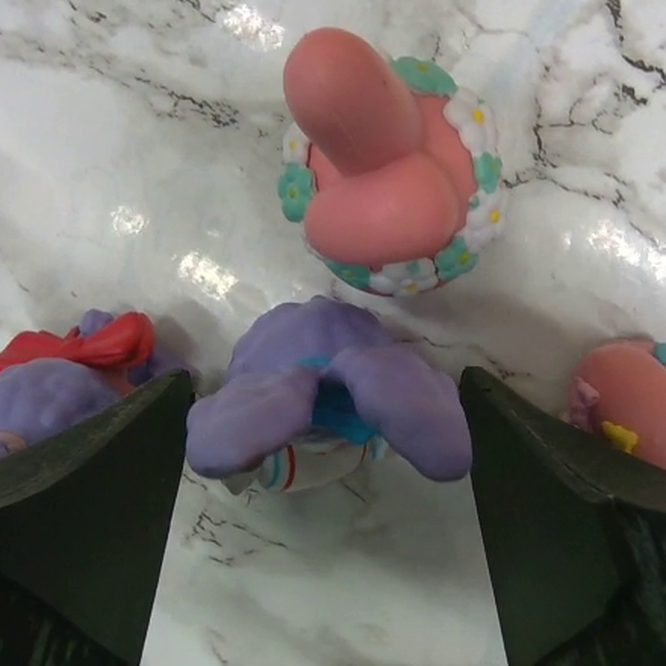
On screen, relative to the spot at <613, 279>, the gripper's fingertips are lower.
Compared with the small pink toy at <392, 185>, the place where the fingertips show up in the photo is lower.
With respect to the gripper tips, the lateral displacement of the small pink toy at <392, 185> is 1.3 centimeters right.
